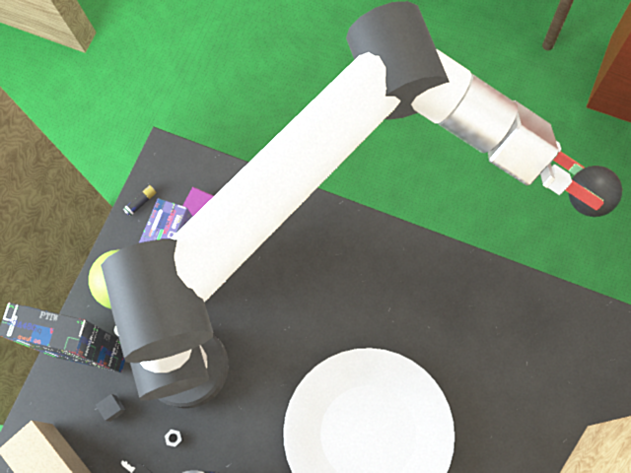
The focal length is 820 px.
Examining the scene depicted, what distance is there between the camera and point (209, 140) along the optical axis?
6.659 ft

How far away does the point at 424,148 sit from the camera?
1.99m

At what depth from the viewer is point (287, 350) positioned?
1095 millimetres

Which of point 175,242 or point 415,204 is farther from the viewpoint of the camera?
point 415,204

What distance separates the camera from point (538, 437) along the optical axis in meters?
1.05

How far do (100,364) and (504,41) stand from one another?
1430mm

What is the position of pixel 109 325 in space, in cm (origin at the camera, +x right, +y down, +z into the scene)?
(-27.9, 12.1, 111.9)

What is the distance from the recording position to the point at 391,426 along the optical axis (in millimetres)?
1056

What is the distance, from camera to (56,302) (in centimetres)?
188.1

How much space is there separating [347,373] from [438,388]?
0.386 ft

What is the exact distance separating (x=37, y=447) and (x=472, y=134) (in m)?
0.64

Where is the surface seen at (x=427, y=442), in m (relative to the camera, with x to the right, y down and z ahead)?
(0.141, 0.261, 1.042)

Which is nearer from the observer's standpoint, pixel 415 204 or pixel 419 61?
pixel 419 61

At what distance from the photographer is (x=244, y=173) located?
0.78 meters

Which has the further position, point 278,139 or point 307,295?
point 307,295

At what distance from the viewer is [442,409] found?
41.07 inches

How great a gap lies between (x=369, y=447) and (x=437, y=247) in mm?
282
